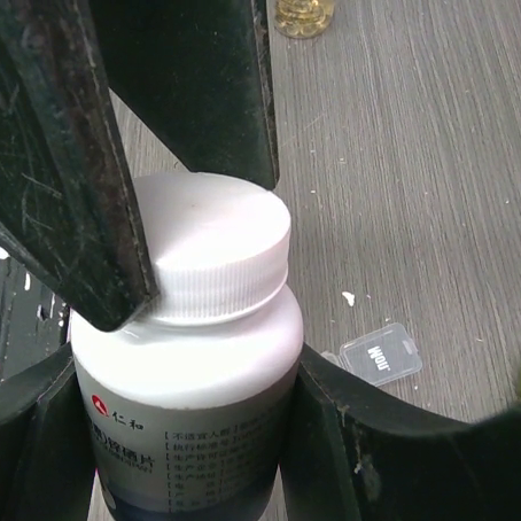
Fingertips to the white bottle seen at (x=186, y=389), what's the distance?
6.5 cm
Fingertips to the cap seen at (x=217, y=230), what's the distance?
7.2 cm
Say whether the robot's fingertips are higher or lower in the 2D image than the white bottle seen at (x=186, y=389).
higher
